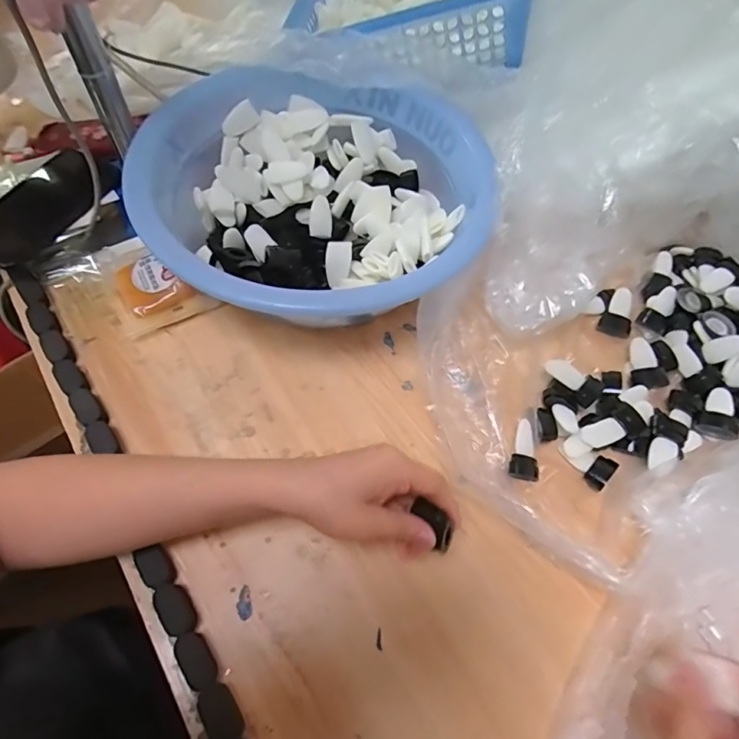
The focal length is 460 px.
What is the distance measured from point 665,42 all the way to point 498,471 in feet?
1.647

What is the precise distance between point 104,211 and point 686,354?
0.629 meters

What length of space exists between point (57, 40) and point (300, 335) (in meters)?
0.608

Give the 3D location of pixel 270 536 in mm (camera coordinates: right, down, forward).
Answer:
(-80, 136, 374)

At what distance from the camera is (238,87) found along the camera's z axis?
1.646 ft

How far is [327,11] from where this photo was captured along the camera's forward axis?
25.12 inches

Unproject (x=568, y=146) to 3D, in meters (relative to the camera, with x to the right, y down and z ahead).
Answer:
(0.215, -0.241, 0.494)

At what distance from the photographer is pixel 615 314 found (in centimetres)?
49.4

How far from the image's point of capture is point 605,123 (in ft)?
1.666

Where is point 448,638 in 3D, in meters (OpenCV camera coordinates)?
(0.059, 0.201, 0.342)

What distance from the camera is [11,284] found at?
47.3 cm

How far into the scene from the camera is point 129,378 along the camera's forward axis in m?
0.442

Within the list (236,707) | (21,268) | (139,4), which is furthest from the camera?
(139,4)

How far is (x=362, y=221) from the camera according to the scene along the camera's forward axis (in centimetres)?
50.7

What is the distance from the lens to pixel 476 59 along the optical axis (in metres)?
0.522

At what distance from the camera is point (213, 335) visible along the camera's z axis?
1.527ft

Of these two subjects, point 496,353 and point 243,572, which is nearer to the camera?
point 243,572

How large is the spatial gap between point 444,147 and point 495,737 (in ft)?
1.749

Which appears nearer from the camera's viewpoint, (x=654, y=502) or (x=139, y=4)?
(x=654, y=502)

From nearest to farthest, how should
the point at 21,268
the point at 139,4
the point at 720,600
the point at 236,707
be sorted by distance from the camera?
the point at 236,707 → the point at 720,600 → the point at 21,268 → the point at 139,4

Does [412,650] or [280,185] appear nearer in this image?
[412,650]

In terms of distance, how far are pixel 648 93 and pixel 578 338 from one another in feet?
0.964

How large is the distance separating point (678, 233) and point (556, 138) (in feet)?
0.631
